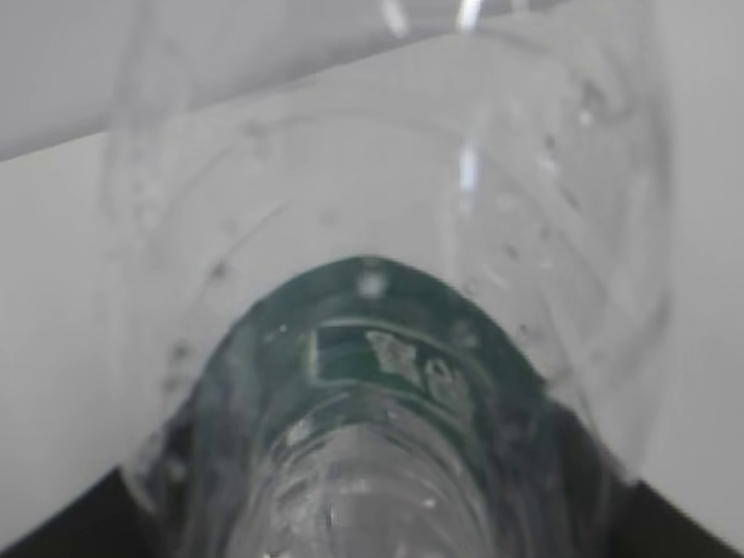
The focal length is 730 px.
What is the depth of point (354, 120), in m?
0.33
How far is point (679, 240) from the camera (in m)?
0.27
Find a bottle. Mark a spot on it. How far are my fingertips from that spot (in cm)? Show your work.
Where the fingertips would meet: at (377, 409), depth ≈ 12.0 cm
Bottle: at (388, 169), depth ≈ 30.5 cm
Ahead = object depth - fingertip depth = 30.5 - 12.0 = 18.5 cm
Right of the fingertips ≈ 0.8 cm
Down from the fingertips ≈ -5.1 cm
Total distance = √(ahead² + right² + down²) = √(18.5² + 0.8² + (-5.1)²) = 19.2 cm
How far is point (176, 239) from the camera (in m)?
0.27
